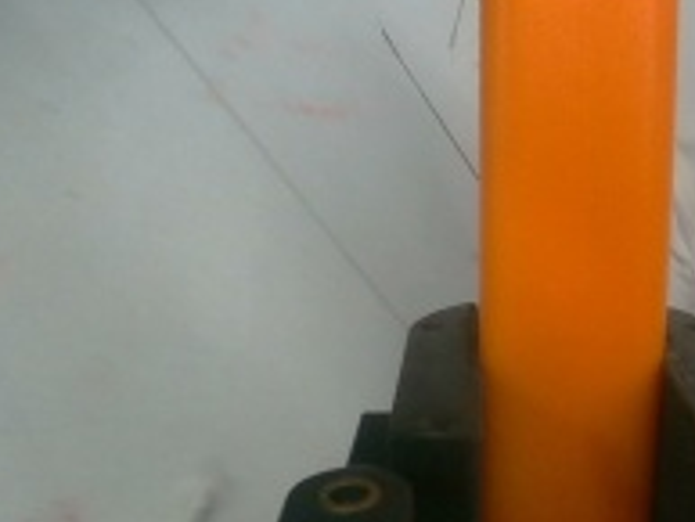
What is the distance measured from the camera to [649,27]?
80mm

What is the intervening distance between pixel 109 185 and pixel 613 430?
0.623 ft

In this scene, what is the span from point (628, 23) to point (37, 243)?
0.648 ft

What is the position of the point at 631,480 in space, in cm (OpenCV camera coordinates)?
(3.3, 2.6, 8.6)

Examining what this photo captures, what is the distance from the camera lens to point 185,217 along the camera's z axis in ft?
0.758

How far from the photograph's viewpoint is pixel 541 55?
83 mm

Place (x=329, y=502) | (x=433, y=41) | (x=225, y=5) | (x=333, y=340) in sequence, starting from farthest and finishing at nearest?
1. (x=225, y=5)
2. (x=433, y=41)
3. (x=333, y=340)
4. (x=329, y=502)

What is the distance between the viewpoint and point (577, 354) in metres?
0.084

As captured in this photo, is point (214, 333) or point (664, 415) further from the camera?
point (214, 333)

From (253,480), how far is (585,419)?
12.0 cm

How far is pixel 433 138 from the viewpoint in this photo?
222 mm

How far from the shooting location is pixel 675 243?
7.34 inches

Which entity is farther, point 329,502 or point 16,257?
point 16,257

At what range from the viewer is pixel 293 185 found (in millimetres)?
227

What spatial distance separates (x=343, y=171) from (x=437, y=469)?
157 millimetres

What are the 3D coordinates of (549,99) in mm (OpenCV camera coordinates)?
(22, -17, 83)

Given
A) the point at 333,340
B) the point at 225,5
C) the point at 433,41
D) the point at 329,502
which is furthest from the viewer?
the point at 225,5

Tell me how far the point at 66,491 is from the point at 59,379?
30mm

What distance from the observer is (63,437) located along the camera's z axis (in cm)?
21.0

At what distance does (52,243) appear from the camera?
0.783 feet

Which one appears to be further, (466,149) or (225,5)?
(225,5)

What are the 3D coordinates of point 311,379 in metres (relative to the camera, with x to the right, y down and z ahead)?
(-0.008, 0.030, 0.197)

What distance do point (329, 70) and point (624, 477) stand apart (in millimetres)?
180
